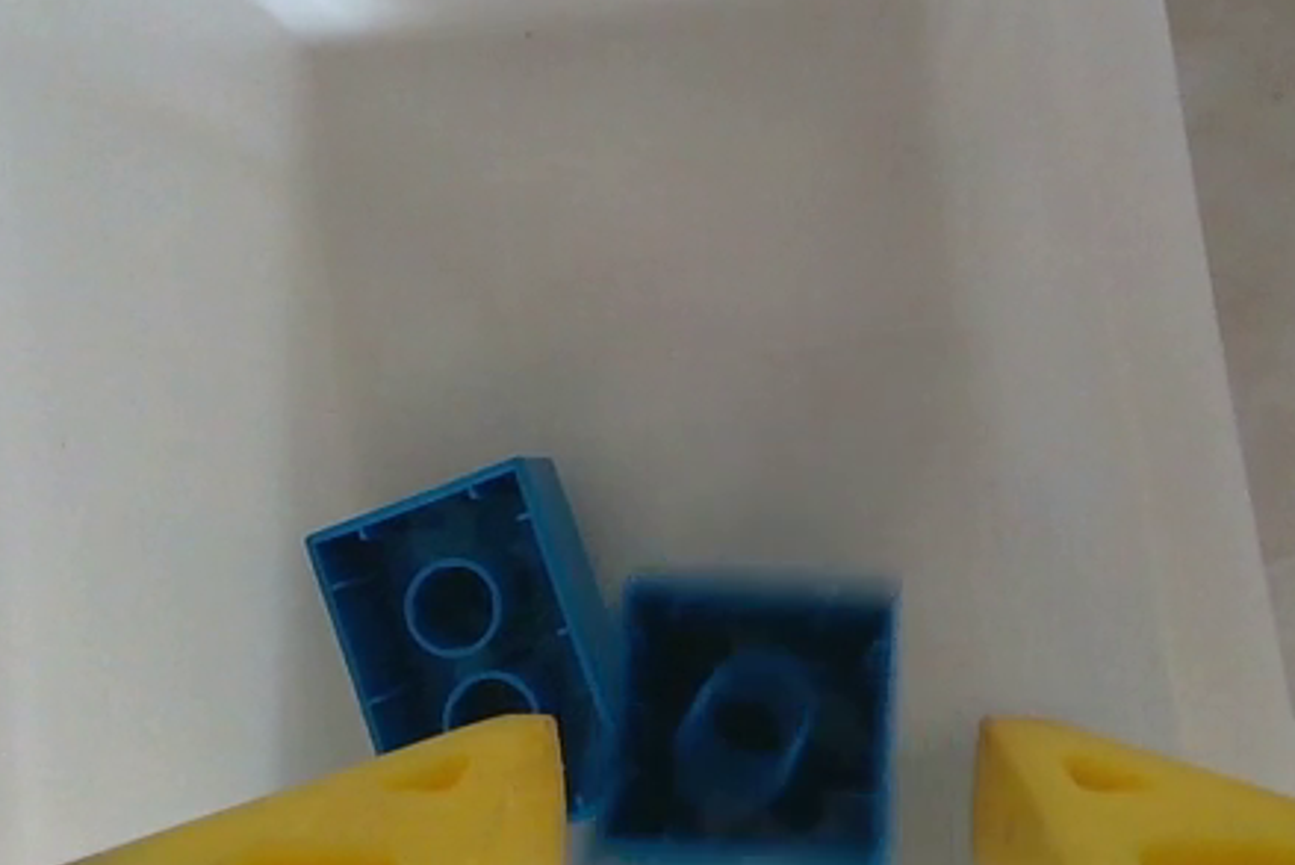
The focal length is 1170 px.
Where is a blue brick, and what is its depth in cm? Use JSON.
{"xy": [461, 597], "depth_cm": 15.8}
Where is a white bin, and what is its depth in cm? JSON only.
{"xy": [396, 60], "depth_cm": 18.5}
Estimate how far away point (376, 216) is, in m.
0.184
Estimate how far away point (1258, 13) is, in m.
0.187
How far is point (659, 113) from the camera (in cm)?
18.5
